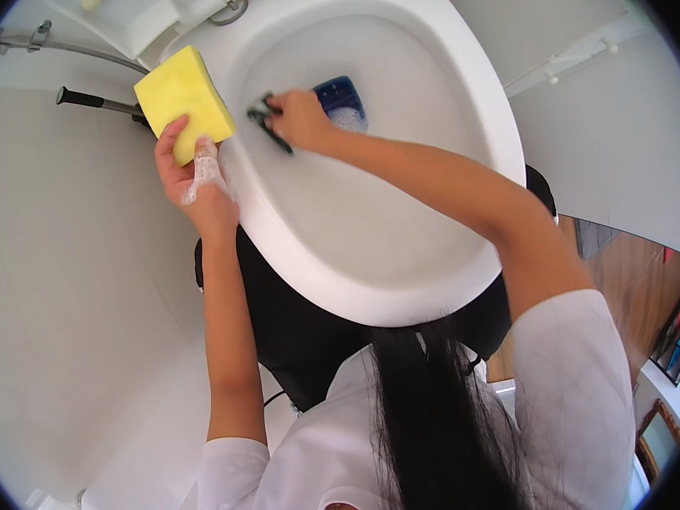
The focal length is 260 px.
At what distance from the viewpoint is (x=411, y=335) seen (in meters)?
0.291

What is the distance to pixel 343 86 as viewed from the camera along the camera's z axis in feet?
1.314

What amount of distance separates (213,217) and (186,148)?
0.076 metres

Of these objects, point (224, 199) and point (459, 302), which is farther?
point (459, 302)

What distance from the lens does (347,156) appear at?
25.2 centimetres

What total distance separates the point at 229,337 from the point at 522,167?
1.282ft

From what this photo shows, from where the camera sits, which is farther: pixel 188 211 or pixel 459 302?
pixel 459 302

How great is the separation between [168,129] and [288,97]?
153 mm

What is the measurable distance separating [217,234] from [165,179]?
0.078 m

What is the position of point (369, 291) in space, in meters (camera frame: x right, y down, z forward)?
(0.033, 0.040, 0.290)

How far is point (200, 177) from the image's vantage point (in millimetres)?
200

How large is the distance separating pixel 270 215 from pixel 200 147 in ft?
0.355

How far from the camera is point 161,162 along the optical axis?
0.622 ft

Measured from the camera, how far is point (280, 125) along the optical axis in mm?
279

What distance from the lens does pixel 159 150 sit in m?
0.182

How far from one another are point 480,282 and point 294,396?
1.183 ft

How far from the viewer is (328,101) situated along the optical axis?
413 millimetres

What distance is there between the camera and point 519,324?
14.1 centimetres

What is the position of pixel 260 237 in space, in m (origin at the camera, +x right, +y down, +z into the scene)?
(-0.089, -0.019, 0.284)

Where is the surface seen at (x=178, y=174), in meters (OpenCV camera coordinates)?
(-0.154, -0.077, 0.205)
